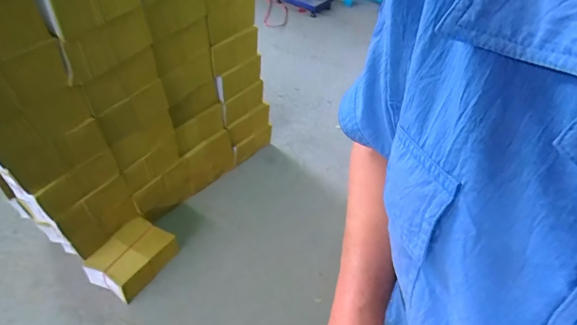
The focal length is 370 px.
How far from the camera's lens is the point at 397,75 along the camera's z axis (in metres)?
0.273

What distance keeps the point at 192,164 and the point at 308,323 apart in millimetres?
692

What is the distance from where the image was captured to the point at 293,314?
1.230 meters

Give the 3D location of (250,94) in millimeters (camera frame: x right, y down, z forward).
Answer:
(-160, -288, 1580)

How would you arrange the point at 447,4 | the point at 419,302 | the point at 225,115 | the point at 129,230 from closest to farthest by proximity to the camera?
the point at 447,4
the point at 419,302
the point at 129,230
the point at 225,115

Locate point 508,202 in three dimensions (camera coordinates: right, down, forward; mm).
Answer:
(109, 20, 185)

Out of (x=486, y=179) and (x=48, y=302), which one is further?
(x=48, y=302)

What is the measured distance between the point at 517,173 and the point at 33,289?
4.692ft

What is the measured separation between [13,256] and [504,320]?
1.495 metres

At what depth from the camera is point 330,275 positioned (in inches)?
52.17

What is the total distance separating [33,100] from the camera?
775 mm

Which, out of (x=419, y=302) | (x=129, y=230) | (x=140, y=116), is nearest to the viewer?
(x=419, y=302)

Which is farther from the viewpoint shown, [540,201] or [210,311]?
[210,311]

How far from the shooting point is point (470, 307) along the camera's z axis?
195 mm

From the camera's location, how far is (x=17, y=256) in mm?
1253

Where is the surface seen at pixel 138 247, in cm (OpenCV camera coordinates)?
(-47.7, 27.0, 118.9)

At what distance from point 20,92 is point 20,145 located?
0.141 m

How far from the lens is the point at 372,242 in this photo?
0.336 metres

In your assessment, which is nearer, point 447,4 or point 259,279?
point 447,4

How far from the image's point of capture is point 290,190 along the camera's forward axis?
62.69 inches

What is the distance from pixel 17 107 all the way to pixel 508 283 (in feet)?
2.934

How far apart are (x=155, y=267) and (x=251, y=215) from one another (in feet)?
1.343

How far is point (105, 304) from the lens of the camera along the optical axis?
1193mm
